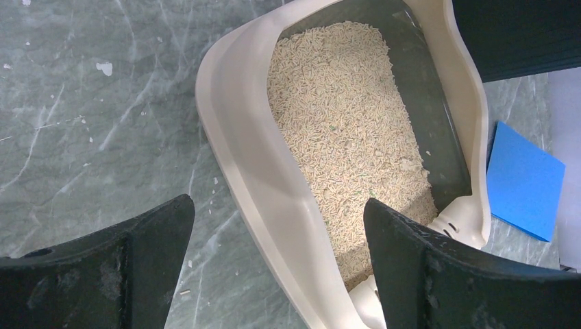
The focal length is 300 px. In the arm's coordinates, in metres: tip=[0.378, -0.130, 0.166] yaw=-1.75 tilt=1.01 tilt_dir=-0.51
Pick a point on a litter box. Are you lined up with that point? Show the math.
Litter box: at (438, 82)
Where the gripper would land if it went straight down: (209, 189)
Offset right in the picture ≈ 0.250 m
Offset up in the picture ≈ 0.129 m
Picture right, in the arm's axes = (cos(yaw), sin(yaw)) = (cos(-1.75), sin(-1.75)) = (-0.178, -0.984)
Picture up, in the arm's axes = (-sin(yaw), cos(yaw)) = (0.984, -0.178)
Move = offset right × picture right + offset up × picture up = 0.250 × (-0.178, -0.984) + 0.129 × (0.984, -0.178) = (0.082, -0.269) m
New position = tip + move = (0.378, -0.130) + (0.082, -0.269) = (0.460, -0.399) m
Distance to move = √(0.082² + (-0.269)²) = 0.281 m
Lined up (within 0.02 m)? 0.281 ≥ 0.02, so no
